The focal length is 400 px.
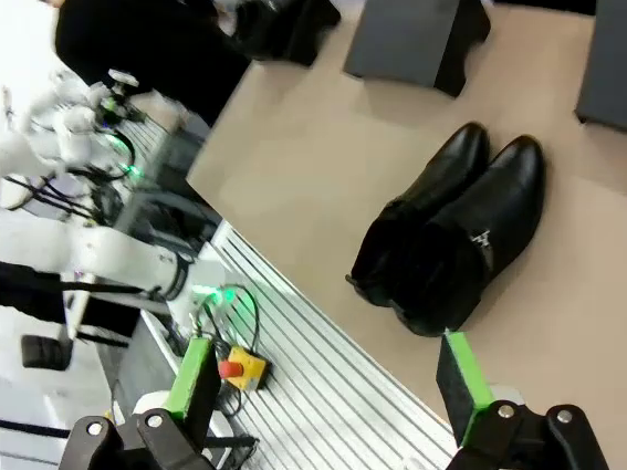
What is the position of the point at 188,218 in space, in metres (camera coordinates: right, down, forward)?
(-0.792, -0.105, 2.468)

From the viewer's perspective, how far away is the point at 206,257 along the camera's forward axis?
1159 mm

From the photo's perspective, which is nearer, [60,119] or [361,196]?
[361,196]

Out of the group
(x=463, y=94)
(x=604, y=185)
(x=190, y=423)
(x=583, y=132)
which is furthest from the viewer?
(x=463, y=94)

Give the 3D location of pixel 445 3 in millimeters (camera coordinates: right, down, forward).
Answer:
(192, -338, 499)

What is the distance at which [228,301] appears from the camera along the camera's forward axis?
101.5 centimetres

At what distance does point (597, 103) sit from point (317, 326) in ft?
2.064

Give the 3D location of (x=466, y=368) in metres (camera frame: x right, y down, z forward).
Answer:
(0.051, 0.045, 0.124)

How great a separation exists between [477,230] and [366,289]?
144mm

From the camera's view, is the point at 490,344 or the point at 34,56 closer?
the point at 490,344

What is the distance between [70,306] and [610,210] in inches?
100.50

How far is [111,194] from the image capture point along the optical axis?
84.05 inches

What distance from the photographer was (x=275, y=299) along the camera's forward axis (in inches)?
35.49

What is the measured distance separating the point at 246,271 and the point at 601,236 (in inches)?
32.06

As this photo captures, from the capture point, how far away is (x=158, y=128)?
191.0 cm

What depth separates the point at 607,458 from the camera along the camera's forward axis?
0.284 metres

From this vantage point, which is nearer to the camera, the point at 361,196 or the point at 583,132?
the point at 583,132

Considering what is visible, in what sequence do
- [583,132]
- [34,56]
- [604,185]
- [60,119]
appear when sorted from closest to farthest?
1. [604,185]
2. [583,132]
3. [60,119]
4. [34,56]

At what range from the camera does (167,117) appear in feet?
6.145

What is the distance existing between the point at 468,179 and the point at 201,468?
45.6 centimetres

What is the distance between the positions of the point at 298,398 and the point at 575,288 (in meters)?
0.575

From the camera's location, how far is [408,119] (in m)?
0.610

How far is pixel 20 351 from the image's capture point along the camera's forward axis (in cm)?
274.4
